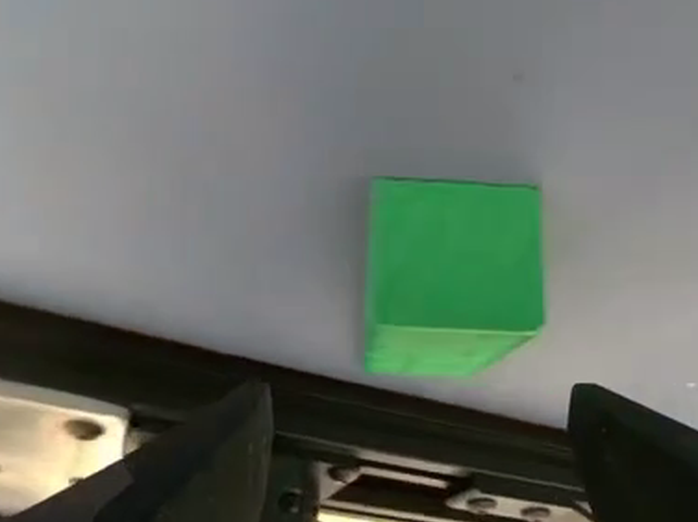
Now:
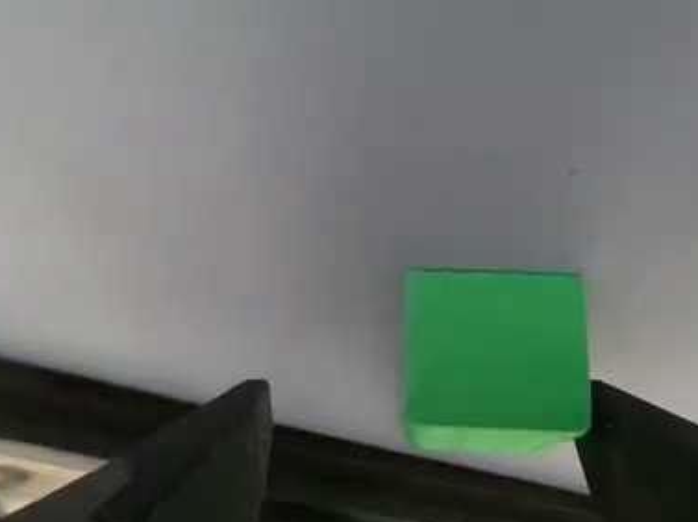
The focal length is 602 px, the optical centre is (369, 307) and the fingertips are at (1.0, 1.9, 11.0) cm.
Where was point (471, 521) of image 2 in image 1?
[420, 446]
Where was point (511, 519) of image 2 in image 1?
[463, 444]
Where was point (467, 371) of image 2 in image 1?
[426, 276]
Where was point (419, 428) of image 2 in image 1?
[379, 333]
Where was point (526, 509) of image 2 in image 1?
[477, 435]
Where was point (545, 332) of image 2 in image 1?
[502, 241]
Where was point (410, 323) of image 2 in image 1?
[372, 233]
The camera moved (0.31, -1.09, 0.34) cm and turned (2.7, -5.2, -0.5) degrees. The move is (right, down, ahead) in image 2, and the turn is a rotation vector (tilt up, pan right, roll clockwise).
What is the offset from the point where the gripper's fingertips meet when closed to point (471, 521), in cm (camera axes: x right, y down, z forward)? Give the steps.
Match in image 1: (420, 446)
Lens distortion: small
Without the rotation = (420, 446) rotated by (-2.7, 5.2, 0.5) degrees = (475, 479)
Parallax in y = 479 - 521 = -42 px
Pixels from centre = 479 - 307 = 172 px
Depth = (focal length · move down - pixels from centre · move ahead) / parallax = (602 · (-1.09) - 172 · 0.34) / (-42) = (-656.18 - 58.48) / (-42) = -714.66 / (-42) = 17.0 cm
Right of the camera = (x - centre x) · depth / focal length = (471 - 369) · 17.0 / 602 = 2.9 cm
Down from the camera = (y - centre y) · depth / focal length = (521 - 307) · 17.0 / 602 = 6.0 cm
Offset = (right, down, depth) - fingertips = (2.9, 6.0, 17.0) - (1.0, 1.9, 11.0) = (1.9, 4.1, 6.0) cm
Between the fingers? no
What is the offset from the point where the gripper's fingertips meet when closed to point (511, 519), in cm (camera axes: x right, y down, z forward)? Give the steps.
Match in image 1: (463, 444)
Lens distortion: small
Without the rotation = (463, 444) rotated by (-2.7, 5.2, 0.5) degrees = (520, 478)
Parallax in y = 478 - 519 = -41 px
Pixels from centre = 478 - 307 = 171 px
Depth = (focal length · move down - pixels from centre · move ahead) / parallax = (602 · (-1.09) - 171 · 0.34) / (-41) = (-656.18 - 58.14) / (-41) = -714.32 / (-41) = 17.4 cm
Right of the camera = (x - centre x) · depth / focal length = (511 - 369) · 17.4 / 602 = 4.1 cm
Down from the camera = (y - centre y) · depth / focal length = (519 - 307) · 17.4 / 602 = 6.1 cm
Offset = (right, down, depth) - fingertips = (4.1, 6.1, 17.4) - (1.0, 1.9, 11.0) = (3.1, 4.2, 6.4) cm
Between the fingers? no
